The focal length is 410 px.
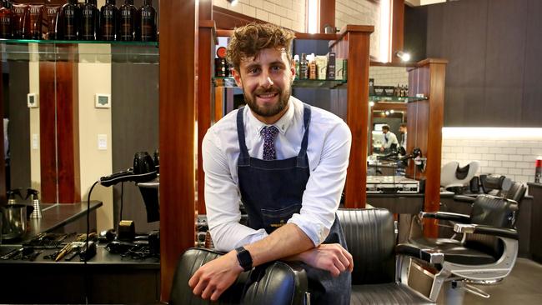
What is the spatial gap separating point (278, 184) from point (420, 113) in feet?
10.2

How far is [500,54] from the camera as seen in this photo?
16.5 feet

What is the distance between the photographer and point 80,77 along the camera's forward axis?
240cm

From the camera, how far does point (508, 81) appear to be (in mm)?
4996

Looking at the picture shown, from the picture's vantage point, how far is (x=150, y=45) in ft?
6.24

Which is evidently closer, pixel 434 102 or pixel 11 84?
pixel 11 84

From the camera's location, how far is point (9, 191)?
7.41 ft

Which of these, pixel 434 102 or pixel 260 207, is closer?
pixel 260 207

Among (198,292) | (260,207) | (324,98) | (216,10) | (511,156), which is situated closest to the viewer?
(198,292)

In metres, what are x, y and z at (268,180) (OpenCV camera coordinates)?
(-0.01, 0.10, 1.42)

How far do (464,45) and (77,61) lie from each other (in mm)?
4667

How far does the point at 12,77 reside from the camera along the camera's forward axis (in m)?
2.23

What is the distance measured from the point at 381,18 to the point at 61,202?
16.5 ft

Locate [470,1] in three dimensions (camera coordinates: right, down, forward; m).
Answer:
(2.54, -1.93, 5.16)

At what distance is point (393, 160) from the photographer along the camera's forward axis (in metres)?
4.89

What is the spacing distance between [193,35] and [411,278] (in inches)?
88.4

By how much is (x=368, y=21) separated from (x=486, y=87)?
196 centimetres

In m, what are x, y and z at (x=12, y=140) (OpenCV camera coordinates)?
(-1.48, -0.07, 2.32)

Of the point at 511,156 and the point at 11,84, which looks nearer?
the point at 11,84

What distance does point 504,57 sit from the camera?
5020 mm

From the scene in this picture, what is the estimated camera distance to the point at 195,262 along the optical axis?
134 centimetres

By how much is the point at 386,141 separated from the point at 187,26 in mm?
4719

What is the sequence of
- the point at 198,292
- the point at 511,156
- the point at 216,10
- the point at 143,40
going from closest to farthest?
1. the point at 198,292
2. the point at 143,40
3. the point at 216,10
4. the point at 511,156
